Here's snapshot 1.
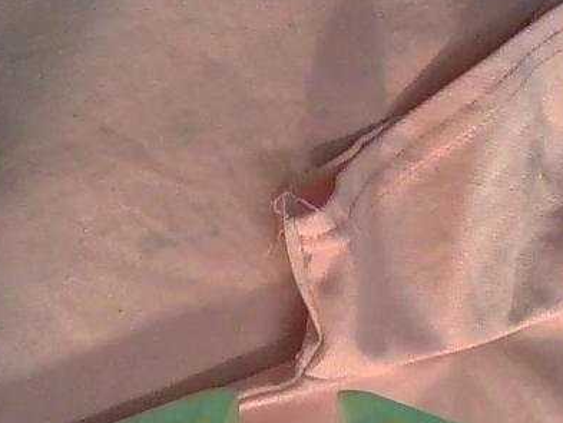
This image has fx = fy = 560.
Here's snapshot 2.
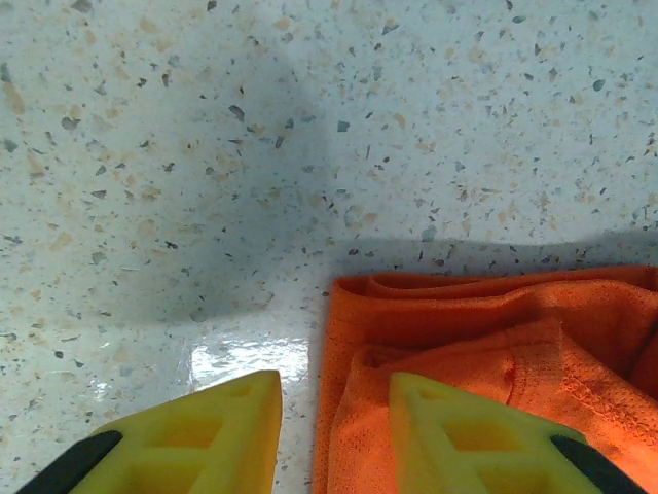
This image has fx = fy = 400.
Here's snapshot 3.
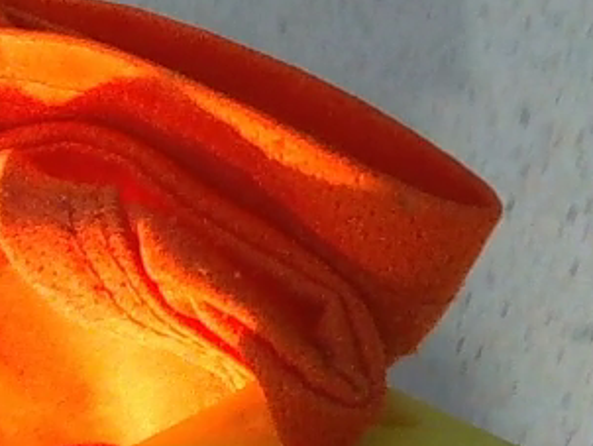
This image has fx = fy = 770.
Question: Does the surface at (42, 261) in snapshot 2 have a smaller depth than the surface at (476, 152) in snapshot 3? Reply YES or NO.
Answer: YES

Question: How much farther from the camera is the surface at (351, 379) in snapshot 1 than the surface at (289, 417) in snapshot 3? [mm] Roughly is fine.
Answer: 120 millimeters

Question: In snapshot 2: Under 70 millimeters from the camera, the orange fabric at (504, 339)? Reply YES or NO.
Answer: NO

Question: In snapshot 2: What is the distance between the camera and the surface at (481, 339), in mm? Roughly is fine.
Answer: around 111 millimeters

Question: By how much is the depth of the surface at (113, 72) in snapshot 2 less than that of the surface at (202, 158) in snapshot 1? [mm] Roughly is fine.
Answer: 98 millimeters

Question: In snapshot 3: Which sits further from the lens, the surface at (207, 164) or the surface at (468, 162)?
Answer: the surface at (468, 162)

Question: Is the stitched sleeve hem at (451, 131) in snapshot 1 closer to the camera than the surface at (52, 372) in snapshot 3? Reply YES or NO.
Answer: NO

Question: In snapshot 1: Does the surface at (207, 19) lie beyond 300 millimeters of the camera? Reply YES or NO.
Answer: NO

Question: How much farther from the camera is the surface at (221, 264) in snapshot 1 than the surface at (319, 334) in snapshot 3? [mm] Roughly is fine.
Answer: 102 millimeters

